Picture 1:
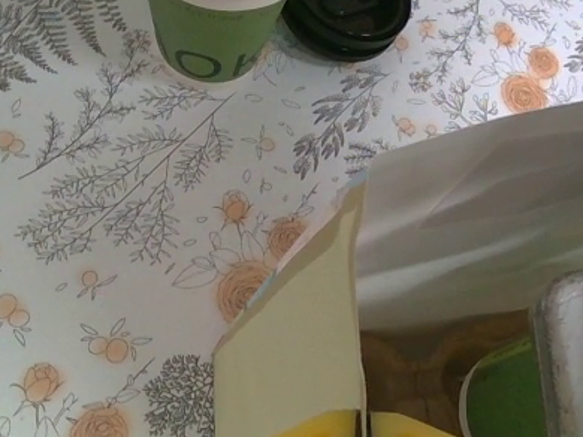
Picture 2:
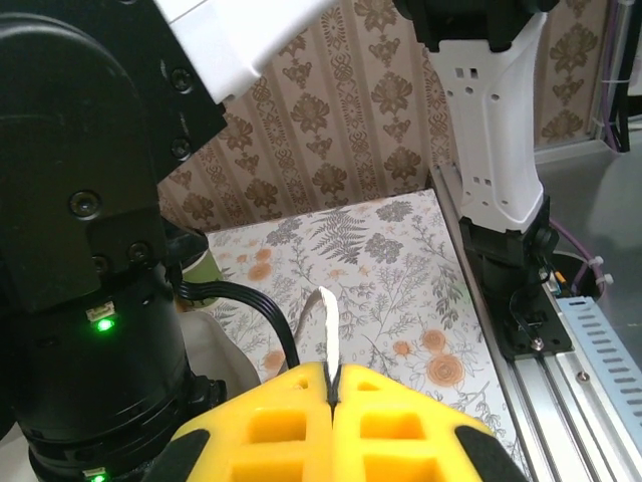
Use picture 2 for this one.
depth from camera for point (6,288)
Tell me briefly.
Its depth is about 8.4 cm.
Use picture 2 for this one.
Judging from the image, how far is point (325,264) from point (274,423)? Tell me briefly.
The distance is about 54.3 cm.
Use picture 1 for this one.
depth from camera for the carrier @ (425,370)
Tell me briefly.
I'd estimate 30.9 cm.
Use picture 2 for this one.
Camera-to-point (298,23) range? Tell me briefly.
Roughly 13.3 cm.
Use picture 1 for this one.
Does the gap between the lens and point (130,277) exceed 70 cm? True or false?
false
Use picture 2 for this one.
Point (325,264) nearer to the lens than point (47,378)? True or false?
false
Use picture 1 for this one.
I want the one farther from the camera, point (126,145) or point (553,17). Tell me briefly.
Point (553,17) is further.
